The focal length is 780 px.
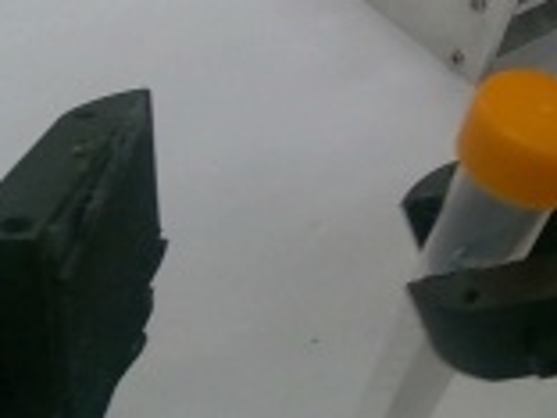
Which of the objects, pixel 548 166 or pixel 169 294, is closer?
pixel 548 166

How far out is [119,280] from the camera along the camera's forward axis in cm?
8.4

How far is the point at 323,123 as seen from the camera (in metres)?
0.32

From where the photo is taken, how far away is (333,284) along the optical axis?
0.27 m

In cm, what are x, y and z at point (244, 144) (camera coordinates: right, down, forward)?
(-1.3, -2.5, 30.2)

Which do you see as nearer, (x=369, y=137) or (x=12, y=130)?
(x=12, y=130)

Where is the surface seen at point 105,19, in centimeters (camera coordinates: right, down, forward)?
(-7.6, -8.4, 34.1)

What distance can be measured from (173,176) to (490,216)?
0.18 meters

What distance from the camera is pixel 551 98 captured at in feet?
0.38

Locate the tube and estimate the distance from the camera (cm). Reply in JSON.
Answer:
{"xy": [487, 219], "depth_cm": 12.3}

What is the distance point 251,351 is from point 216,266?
33mm

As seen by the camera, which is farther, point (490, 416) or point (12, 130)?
point (12, 130)

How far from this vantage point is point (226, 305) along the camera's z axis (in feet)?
0.84

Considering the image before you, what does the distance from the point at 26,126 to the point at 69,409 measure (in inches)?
9.35

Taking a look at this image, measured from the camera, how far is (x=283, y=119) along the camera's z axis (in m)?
0.31

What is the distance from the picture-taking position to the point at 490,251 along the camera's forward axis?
5.06 inches

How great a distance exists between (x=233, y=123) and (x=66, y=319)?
0.24 meters

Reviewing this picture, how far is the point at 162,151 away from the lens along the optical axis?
0.29m
